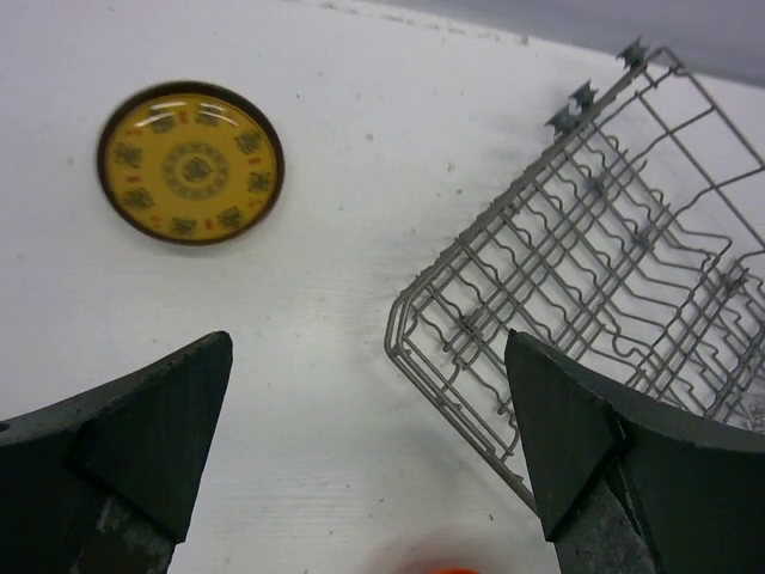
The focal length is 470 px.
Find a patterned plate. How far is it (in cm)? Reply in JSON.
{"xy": [189, 154], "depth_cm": 40.6}
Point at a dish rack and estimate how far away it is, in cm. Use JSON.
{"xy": [619, 251], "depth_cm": 52.5}
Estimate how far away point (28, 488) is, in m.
0.066
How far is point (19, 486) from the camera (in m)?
0.064
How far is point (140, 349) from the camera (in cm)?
38.4
